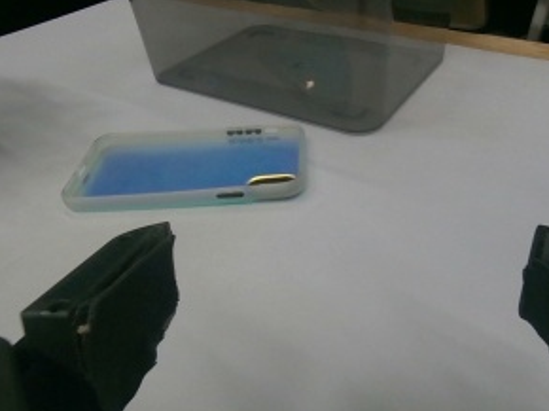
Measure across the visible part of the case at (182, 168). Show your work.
Actual size ≈ 15.2 cm
Opposite edges: (75, 174), (304, 163)
Apparent size = √((304 − 75)² + (174 − 163)²) = 229 px
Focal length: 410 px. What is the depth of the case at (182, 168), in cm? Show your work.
Distance = focal length × actual size ÷ apparent size = 410 × 15.2 ÷ 229 = 27.2 cm
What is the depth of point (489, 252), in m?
0.204
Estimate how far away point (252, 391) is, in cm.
15.9
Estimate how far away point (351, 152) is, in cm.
27.4
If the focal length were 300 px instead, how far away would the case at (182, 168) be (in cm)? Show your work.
Distance = focal length × actual size ÷ apparent size = 300 × 15.2 ÷ 229 = 19.9 cm
